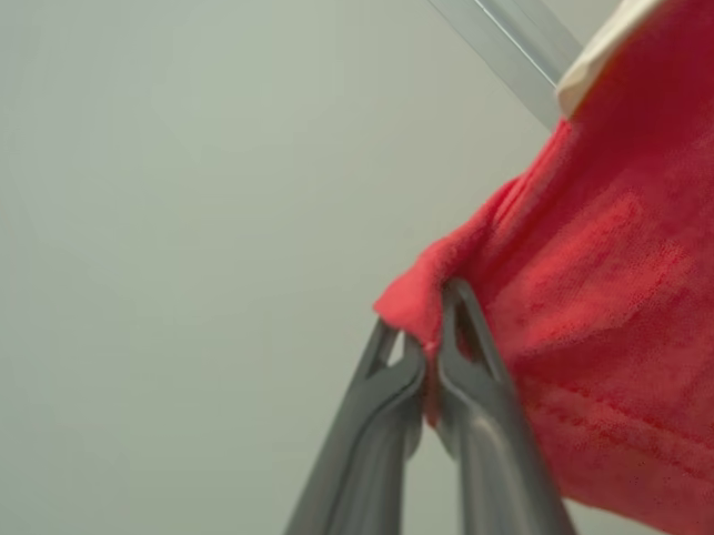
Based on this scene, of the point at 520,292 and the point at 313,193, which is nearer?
the point at 520,292

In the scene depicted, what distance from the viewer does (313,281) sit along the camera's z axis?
36.7cm

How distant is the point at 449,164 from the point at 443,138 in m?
0.019

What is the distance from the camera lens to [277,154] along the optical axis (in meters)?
0.369

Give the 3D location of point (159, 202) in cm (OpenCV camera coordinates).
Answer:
(-12.5, -4.2, 36.3)

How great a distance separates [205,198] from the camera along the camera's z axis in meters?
0.365

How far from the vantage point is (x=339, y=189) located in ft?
1.217

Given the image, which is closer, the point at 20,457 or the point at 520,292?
the point at 520,292

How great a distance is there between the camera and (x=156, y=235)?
1.187 ft

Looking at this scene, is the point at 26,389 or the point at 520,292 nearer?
the point at 520,292

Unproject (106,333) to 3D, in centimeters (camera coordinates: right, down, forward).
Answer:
(-15.6, 4.1, 35.7)

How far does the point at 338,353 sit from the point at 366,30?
0.730 feet

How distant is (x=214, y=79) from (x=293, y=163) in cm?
7.5

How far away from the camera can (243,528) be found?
35.6 centimetres

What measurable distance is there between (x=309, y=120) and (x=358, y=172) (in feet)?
0.156

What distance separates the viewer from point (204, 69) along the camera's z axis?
0.369m

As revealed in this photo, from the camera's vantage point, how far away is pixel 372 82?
37.5 centimetres

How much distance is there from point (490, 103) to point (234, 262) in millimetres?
208

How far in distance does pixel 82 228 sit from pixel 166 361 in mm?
99

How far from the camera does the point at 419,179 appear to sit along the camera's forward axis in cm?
37.5

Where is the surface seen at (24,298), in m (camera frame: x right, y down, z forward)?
(-0.204, 0.019, 0.355)
